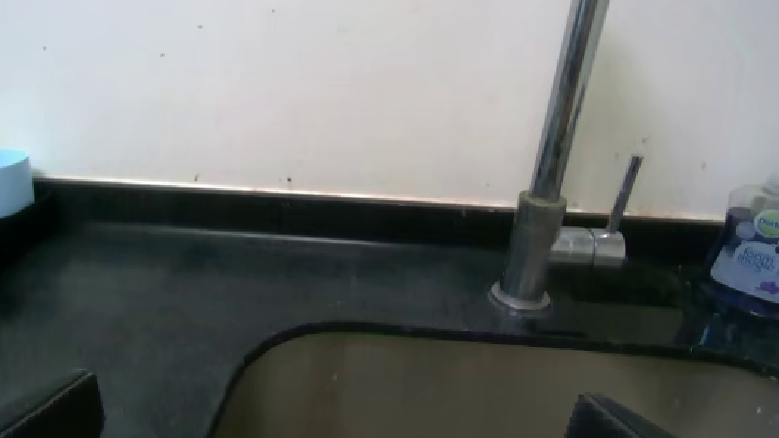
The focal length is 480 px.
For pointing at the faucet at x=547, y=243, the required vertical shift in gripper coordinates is down.
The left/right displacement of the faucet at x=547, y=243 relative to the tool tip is 6.3in right.
